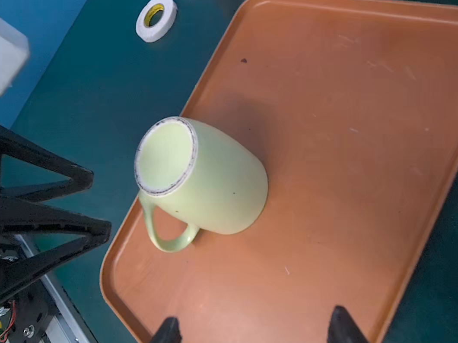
The axial distance from the jaws to the orange tray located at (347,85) is 9 in.
The axial distance from the jaws to the mug located at (200,177) is 5 in.
For the arm to point straight at the orange tray, its up/down shift in the gripper's own frame is 1 in up.
To be in line with the orange tray, the fingertips should slide 4 in right.
The horizontal offset in the image from the tool tip to the mug located at (200,177) is 1 in left.
